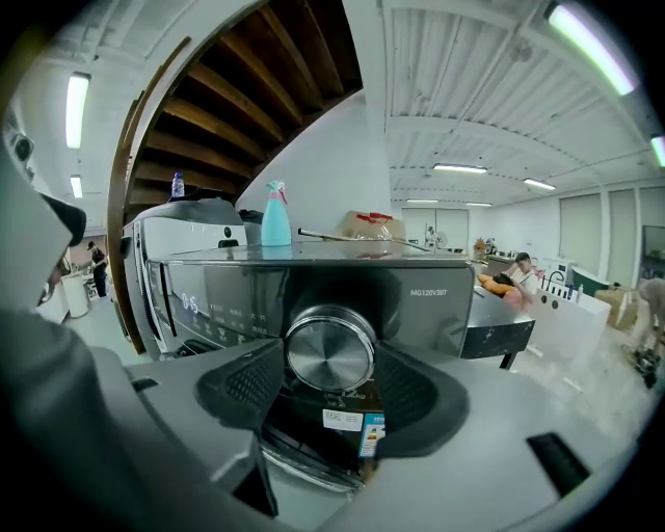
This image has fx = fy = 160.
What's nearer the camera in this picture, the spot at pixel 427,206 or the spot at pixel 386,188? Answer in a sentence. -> The nearer one is the spot at pixel 386,188.
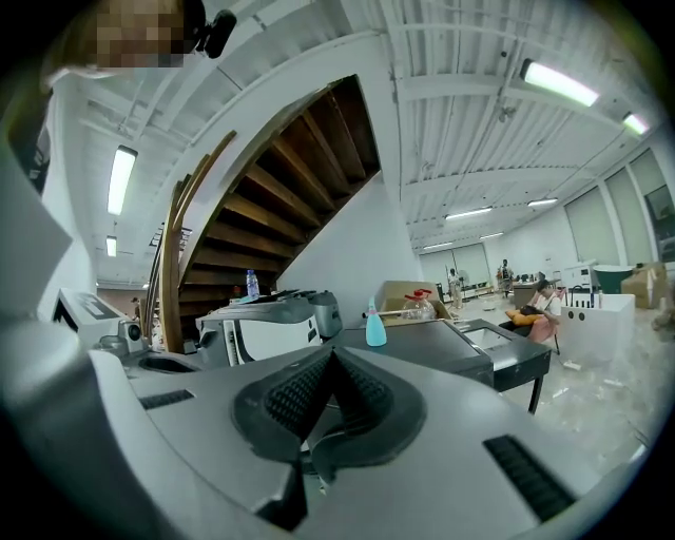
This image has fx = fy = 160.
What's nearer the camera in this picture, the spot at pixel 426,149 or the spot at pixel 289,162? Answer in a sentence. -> The nearer one is the spot at pixel 289,162.
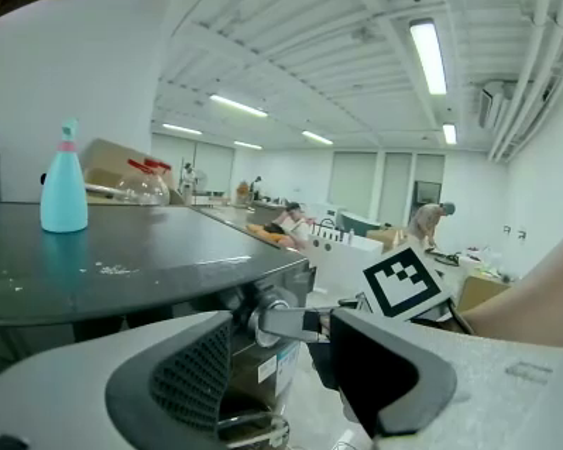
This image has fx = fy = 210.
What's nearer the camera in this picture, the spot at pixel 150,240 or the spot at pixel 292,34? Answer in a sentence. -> The nearer one is the spot at pixel 150,240.
